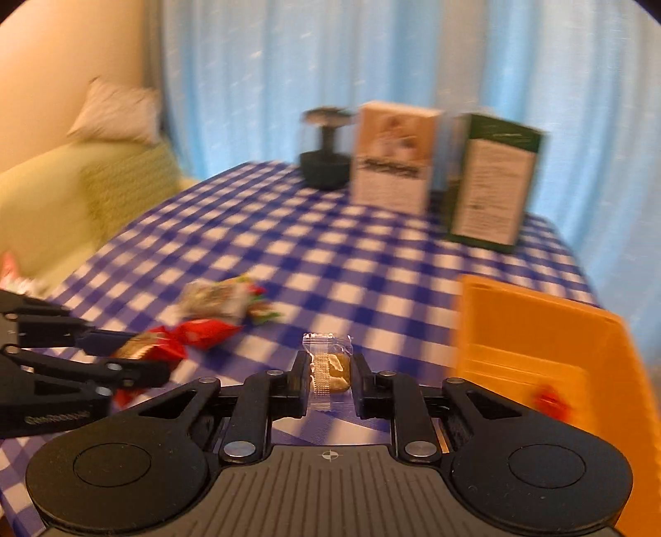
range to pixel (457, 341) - 9 inches.
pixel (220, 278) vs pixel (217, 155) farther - Pixel (217, 155).
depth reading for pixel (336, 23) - 25 inches.
